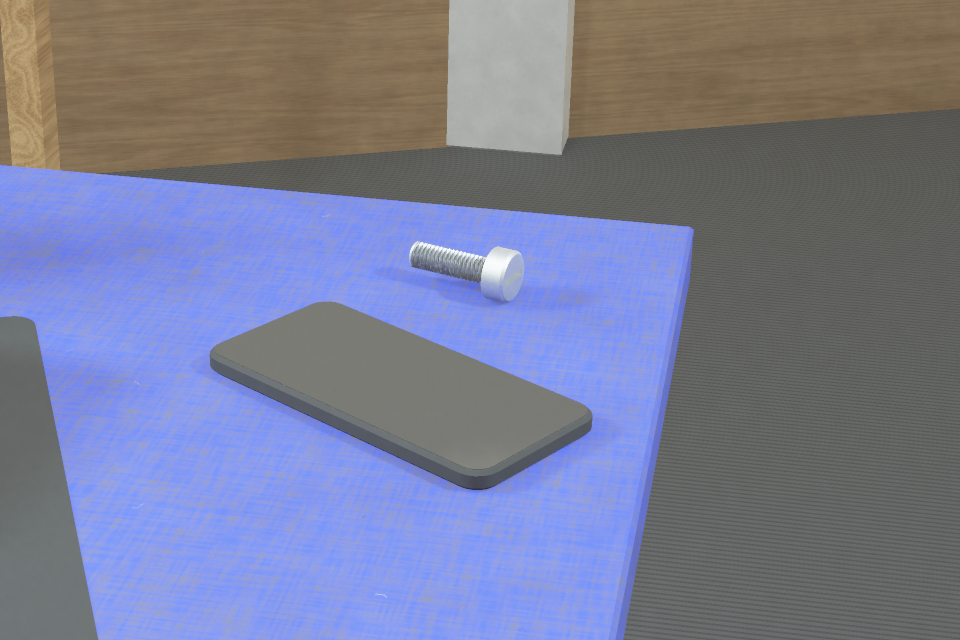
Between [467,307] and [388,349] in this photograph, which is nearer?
[388,349]

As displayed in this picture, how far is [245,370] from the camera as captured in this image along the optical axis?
754 millimetres

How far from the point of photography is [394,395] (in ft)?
2.42

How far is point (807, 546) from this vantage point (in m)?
2.32

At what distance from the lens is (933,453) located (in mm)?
2533

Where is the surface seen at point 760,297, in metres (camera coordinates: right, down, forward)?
(0.425, -0.034, 2.959)

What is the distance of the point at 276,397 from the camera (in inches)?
29.31

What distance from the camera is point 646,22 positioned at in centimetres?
351.9

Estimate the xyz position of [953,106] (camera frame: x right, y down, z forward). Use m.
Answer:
(0.916, -0.413, 3.775)

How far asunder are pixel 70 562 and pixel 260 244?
0.27m

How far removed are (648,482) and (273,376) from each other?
0.15 meters

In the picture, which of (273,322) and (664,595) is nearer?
(273,322)

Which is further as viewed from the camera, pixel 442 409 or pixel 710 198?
pixel 710 198

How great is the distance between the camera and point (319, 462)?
0.71m

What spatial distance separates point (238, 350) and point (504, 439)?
0.406ft

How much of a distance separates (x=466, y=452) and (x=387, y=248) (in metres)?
0.20

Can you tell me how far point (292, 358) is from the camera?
0.76 meters

